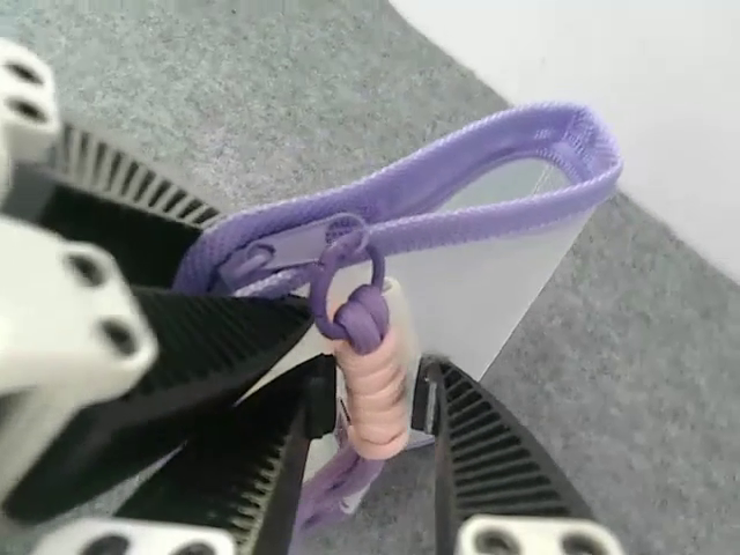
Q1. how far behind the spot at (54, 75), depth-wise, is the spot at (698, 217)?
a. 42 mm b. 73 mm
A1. b. 73 mm

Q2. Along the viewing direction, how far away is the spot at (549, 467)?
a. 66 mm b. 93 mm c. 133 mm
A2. b. 93 mm

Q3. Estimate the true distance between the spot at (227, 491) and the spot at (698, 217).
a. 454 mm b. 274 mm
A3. a. 454 mm

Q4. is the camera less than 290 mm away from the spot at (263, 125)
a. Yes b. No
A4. b. No

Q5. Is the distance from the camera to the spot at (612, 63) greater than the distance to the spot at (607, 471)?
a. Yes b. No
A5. a. Yes

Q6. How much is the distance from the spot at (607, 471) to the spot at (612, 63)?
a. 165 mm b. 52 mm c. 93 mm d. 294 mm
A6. d. 294 mm

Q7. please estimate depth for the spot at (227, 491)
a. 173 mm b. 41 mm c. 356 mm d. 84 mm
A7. d. 84 mm

